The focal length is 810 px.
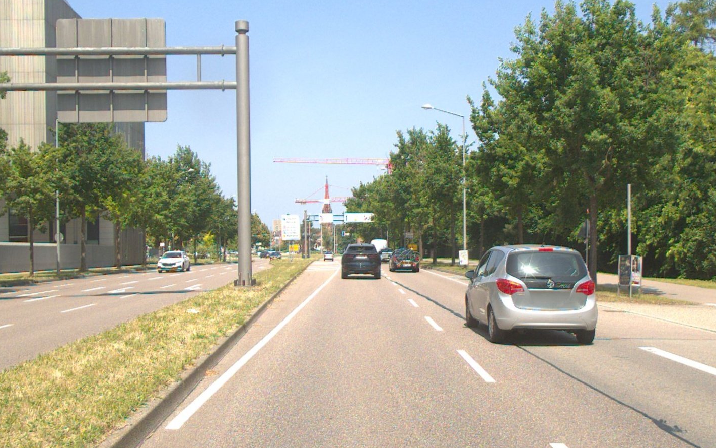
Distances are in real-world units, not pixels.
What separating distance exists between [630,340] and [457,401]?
6.69 metres

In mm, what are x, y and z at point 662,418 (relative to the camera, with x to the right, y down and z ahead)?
(2815, 1714, 7494)

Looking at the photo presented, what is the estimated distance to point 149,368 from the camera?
8725 mm

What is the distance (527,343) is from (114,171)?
46.7 m

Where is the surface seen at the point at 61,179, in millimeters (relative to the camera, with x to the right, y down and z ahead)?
(-17028, -2431, 46676)

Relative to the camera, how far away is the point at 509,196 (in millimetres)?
36100

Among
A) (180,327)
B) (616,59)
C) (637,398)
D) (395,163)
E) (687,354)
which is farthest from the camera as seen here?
(395,163)

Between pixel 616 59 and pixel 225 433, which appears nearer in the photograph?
pixel 225 433

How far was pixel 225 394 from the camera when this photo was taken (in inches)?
331

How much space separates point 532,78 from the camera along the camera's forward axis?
88.9 ft

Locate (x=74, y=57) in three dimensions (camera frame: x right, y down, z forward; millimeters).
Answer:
(-8550, -4785, 24619)

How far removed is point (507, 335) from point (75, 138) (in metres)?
48.7

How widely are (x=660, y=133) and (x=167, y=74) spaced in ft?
49.3

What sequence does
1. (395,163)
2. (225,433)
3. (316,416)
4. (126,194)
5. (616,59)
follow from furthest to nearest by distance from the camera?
(395,163) → (126,194) → (616,59) → (316,416) → (225,433)

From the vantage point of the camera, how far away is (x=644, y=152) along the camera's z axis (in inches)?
1068

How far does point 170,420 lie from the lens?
7098mm

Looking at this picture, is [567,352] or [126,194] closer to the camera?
[567,352]

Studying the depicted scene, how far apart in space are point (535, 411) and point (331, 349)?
511cm

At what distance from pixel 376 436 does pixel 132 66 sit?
20414mm

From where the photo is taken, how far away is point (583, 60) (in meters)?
26.2

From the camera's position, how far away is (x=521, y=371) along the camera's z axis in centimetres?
1034

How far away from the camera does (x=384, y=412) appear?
298 inches

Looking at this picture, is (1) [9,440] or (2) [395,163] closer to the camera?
(1) [9,440]
